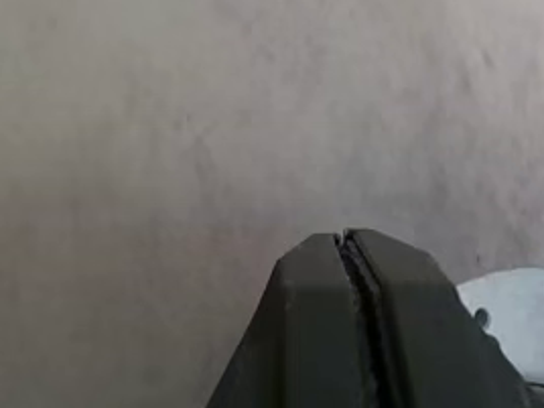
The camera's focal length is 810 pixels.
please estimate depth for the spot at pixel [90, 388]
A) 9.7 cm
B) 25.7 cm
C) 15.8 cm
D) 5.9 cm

A) 9.7 cm

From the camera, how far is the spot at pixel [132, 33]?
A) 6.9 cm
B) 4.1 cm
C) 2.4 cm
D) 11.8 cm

D) 11.8 cm

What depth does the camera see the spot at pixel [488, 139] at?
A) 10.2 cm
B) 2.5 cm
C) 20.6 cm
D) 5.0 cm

C) 20.6 cm

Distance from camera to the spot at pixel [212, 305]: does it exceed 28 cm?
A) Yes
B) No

B) No

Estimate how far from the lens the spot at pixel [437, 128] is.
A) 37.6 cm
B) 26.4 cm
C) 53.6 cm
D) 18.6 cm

D) 18.6 cm

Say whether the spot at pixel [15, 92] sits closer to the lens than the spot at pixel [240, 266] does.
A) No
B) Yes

B) Yes

